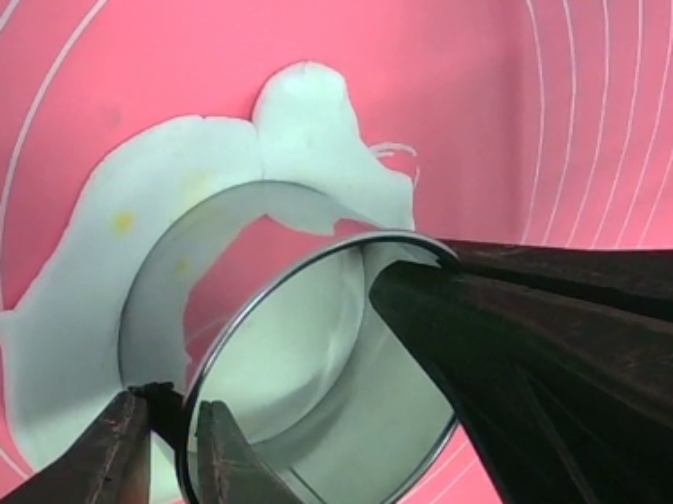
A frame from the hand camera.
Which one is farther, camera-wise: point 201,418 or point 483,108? Point 483,108.
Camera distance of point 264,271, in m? 0.143 meters.
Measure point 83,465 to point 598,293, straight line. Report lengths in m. 0.090 meters.
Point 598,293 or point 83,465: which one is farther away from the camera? Point 598,293.
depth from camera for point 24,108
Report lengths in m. 0.126 meters.
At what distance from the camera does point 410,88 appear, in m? 0.177 meters.
